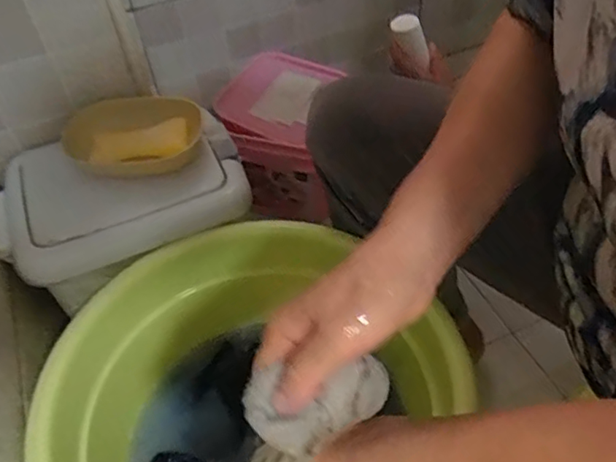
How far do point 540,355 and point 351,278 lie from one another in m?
0.624

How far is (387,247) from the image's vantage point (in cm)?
29.5

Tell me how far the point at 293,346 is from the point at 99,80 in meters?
0.467

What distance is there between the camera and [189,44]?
103.5 cm

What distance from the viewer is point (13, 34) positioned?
57.4 cm

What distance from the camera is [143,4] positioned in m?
0.954

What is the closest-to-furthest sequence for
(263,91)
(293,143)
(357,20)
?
(293,143), (263,91), (357,20)

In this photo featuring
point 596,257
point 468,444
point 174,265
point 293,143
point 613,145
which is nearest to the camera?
point 613,145

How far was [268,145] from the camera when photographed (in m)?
0.838

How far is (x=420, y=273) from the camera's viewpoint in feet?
0.987

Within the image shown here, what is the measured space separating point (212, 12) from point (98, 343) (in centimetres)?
70.5

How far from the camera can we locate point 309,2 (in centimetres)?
105.1

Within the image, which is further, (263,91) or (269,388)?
(263,91)

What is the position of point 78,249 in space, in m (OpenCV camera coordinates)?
(-0.226, 0.018, 0.544)

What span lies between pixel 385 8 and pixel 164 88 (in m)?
0.471

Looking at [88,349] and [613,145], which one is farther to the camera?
[88,349]

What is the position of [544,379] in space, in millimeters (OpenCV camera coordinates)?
(335, 211, 784)

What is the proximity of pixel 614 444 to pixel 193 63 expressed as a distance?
3.220 ft

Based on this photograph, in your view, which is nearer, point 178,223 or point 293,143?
point 178,223

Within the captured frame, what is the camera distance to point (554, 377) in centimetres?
78.3

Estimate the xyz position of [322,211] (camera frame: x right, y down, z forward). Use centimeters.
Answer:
(2.4, -3.3, 94.6)

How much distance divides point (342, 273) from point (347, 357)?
0.143 feet

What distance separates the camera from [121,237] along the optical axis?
555mm
